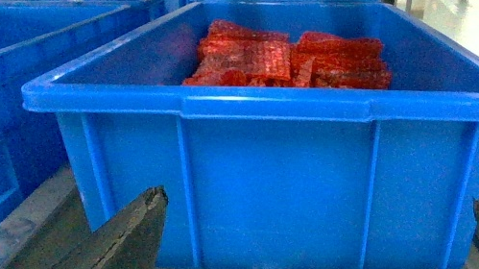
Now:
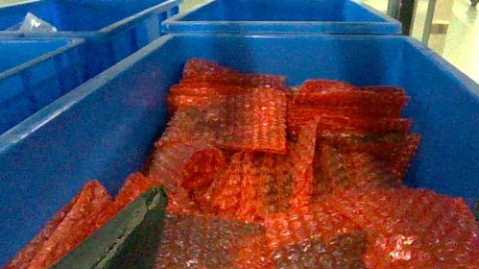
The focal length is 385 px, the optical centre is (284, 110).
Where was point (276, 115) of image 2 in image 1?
[283, 56]
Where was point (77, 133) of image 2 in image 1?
[148, 51]
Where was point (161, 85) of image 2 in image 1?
[190, 40]
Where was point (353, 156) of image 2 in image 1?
[340, 86]
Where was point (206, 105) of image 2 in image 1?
[229, 51]
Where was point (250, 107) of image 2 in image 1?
[262, 52]
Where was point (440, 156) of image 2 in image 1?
[403, 81]
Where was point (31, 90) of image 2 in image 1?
[98, 37]
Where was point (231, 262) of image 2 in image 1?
hidden
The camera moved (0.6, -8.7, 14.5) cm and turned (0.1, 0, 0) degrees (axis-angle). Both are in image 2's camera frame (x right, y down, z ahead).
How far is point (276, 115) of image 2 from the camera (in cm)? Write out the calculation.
Same point in image 1: (283, 56)
Lens distortion: small
Without the rotation = (283, 56) rotated by (-0.1, 0, 0) degrees = (283, 57)
Parallax in y = 57 − 115 = -58 px
Pixels from centre = 57 − 110 = -53 px
Depth = (focal length × move down − pixels from centre × move ahead) / parallax = (385 × (-8.7) − (-53) × 14.5) / (-58) = (-3349.5 − (-768.5)) / (-58) = -2581 / (-58) = 44.5 cm
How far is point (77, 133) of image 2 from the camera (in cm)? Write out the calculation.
Same point in image 1: (148, 51)
Lens distortion: small
Without the rotation = (148, 51) rotated by (-0.1, 0, 0) degrees = (148, 52)
Parallax in y = 52 − 133 = -81 px
Pixels from centre = 52 − 110 = -58 px
Depth = (focal length × move down − pixels from centre × move ahead) / parallax = (385 × (-8.7) − (-58) × 14.5) / (-81) = (-3349.5 − (-841)) / (-81) = -2508.5 / (-81) = 31.0 cm
